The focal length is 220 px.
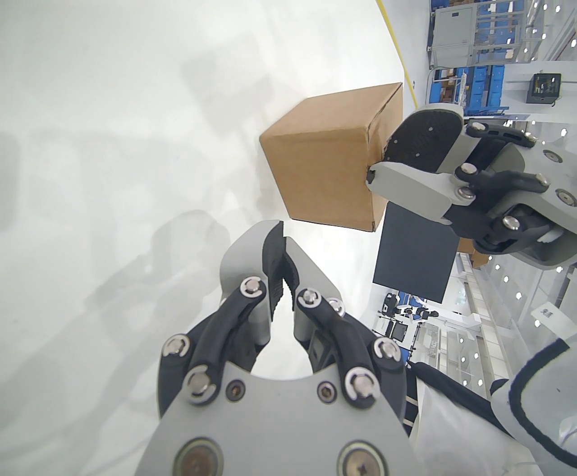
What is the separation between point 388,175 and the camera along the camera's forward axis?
0.402ft

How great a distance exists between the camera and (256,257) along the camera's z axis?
0.090 meters

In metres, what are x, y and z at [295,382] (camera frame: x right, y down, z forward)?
(0.004, 0.040, 0.060)

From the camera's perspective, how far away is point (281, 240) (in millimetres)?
110

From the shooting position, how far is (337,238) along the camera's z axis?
1.080ft

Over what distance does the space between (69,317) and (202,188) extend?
0.291 ft

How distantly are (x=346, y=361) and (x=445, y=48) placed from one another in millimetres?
6605

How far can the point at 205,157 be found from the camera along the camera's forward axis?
12.7cm

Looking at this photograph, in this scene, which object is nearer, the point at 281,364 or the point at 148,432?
the point at 148,432

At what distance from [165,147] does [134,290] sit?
75 millimetres

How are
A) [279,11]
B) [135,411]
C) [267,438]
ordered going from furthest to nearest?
[279,11] > [135,411] > [267,438]

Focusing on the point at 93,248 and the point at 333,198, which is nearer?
the point at 93,248

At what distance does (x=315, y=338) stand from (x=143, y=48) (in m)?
0.146

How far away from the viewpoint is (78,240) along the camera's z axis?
8.5 centimetres

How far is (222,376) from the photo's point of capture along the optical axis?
61 mm

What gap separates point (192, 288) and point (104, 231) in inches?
2.31

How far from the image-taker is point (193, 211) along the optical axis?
0.416 feet

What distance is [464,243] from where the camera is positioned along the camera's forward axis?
0.938 m

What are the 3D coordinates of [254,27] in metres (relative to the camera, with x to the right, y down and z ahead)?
(-0.018, -0.143, 0.136)

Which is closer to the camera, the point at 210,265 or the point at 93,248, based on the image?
the point at 93,248

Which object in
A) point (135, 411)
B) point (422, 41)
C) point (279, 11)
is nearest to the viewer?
point (135, 411)

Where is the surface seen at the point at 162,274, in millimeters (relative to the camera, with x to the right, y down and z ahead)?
(-66, 19, 118)

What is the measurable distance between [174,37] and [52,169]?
85 mm
